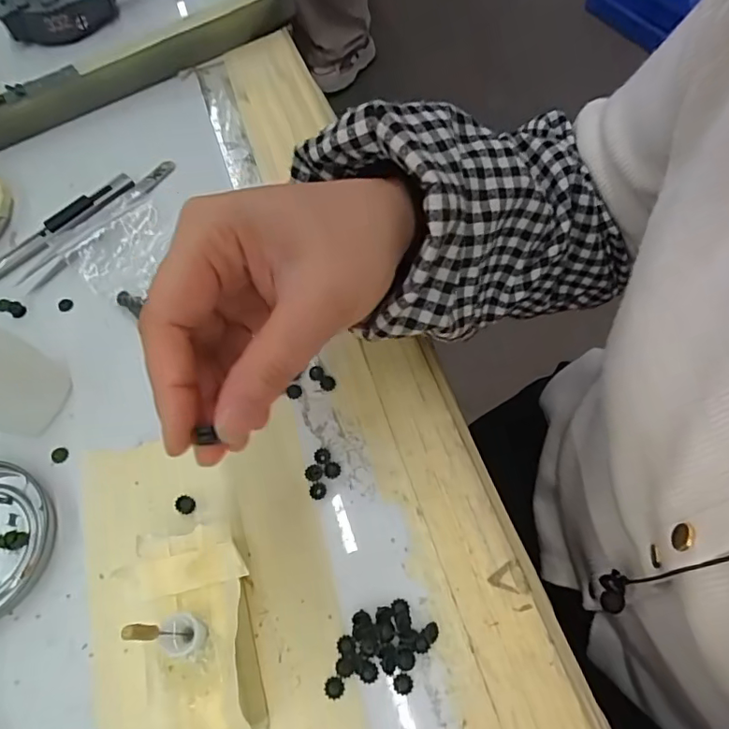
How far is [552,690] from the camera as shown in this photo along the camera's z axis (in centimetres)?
20.9

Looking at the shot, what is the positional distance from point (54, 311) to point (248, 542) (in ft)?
0.612

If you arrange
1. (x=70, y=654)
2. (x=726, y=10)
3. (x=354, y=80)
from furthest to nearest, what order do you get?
(x=354, y=80) → (x=70, y=654) → (x=726, y=10)

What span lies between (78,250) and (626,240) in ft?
1.075

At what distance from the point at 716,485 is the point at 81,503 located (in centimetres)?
27.9

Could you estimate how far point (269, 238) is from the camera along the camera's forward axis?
0.614 ft

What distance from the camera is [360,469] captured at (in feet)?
0.847

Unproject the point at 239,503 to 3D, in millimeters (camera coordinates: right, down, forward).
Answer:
(-62, 69, 253)

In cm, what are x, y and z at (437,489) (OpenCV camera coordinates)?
(3.5, 6.2, 25.1)

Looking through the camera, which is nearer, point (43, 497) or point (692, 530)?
point (692, 530)

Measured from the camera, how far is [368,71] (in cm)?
171.6

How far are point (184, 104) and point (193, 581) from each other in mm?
352

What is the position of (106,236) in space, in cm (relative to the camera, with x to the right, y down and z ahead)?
(-15.9, -7.8, 32.6)

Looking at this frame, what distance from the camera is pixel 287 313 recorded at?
0.183m

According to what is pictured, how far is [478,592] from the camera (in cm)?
22.8

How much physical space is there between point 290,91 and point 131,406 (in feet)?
0.831

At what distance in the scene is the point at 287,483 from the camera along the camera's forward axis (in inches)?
10.18

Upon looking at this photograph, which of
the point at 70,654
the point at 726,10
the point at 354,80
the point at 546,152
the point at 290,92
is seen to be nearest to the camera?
the point at 726,10

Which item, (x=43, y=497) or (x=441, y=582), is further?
(x=43, y=497)

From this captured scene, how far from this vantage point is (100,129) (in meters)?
0.389

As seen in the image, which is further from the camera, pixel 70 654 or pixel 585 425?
pixel 585 425

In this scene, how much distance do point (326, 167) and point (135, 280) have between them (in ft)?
0.462

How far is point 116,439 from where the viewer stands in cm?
27.5
